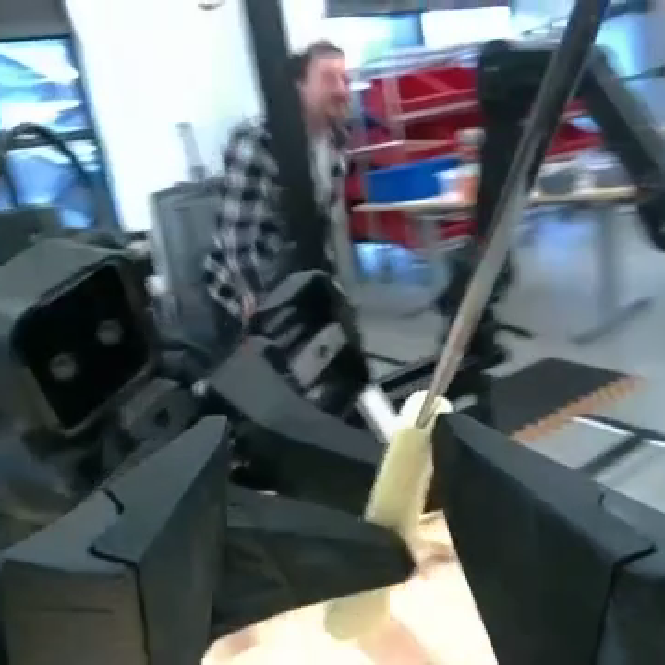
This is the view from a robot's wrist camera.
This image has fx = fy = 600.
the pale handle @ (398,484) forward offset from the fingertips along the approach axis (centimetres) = 1.4
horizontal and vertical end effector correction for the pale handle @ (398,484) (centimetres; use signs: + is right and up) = [1.6, -1.9]
